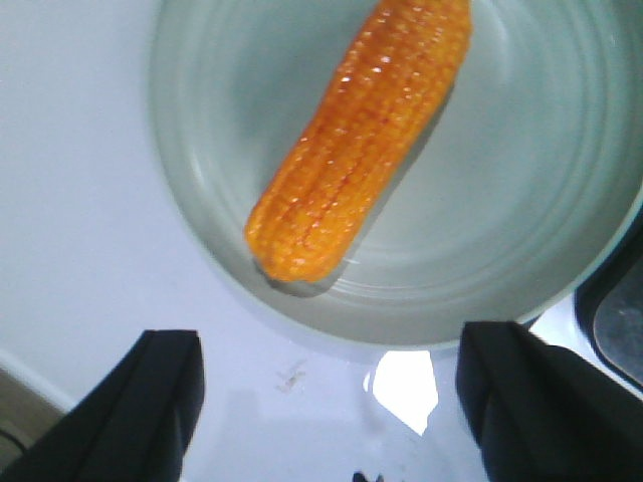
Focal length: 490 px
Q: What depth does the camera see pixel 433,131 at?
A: About 21.1 centimeters.
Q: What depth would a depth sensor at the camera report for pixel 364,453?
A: About 24.9 centimeters.
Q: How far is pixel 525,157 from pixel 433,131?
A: About 3.9 centimeters.
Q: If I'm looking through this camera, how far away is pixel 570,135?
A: About 20.0 centimeters.
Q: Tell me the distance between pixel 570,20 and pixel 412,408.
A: About 18.2 centimeters.
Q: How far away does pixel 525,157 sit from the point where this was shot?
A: About 20.6 centimeters.
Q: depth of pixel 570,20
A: About 19.2 centimeters.
